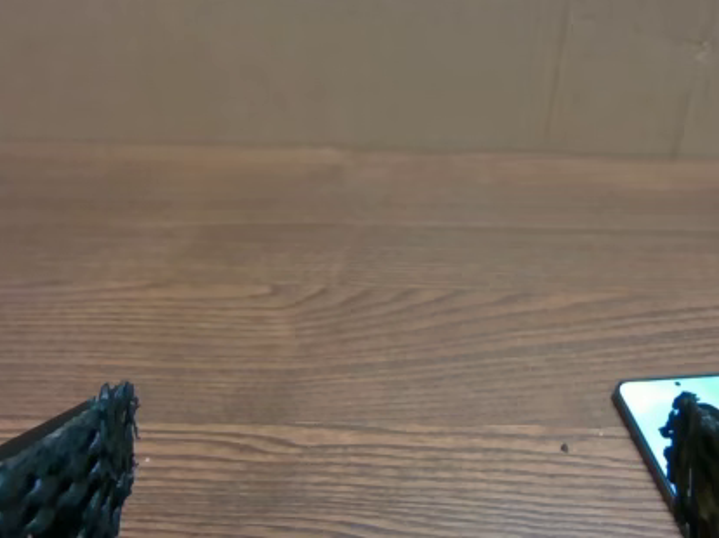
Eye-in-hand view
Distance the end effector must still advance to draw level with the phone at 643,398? 6.6 in
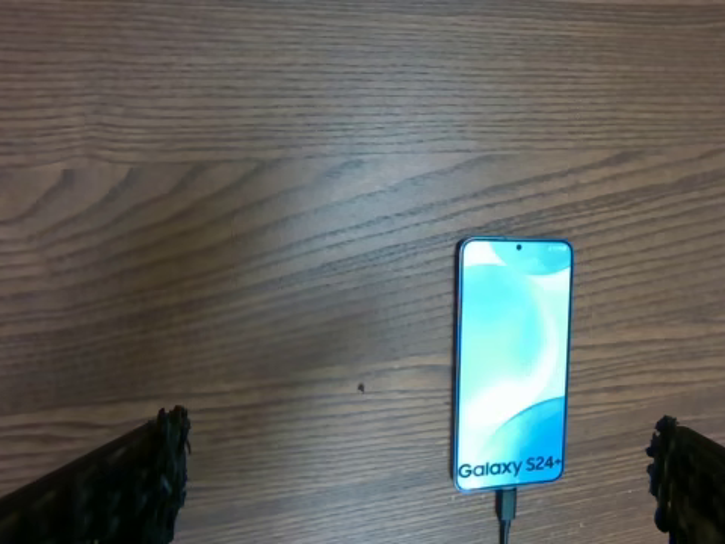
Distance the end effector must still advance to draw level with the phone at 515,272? 7.9 in
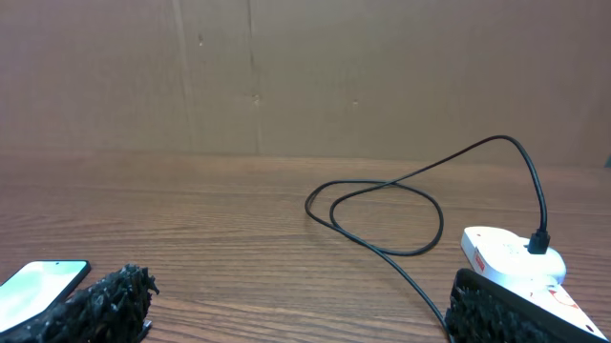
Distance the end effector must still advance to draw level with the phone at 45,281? 7.0 in
